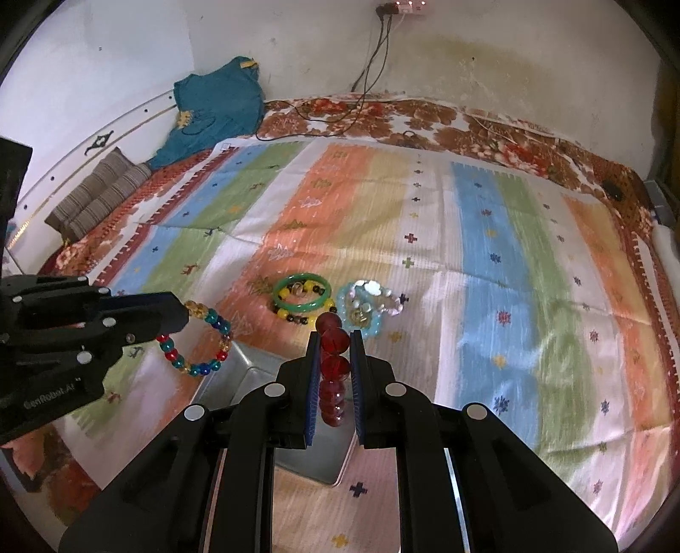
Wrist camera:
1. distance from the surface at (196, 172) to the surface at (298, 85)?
Just about 0.573 meters.
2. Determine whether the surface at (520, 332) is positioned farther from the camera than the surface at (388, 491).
yep
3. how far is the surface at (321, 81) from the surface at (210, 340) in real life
~0.985 meters
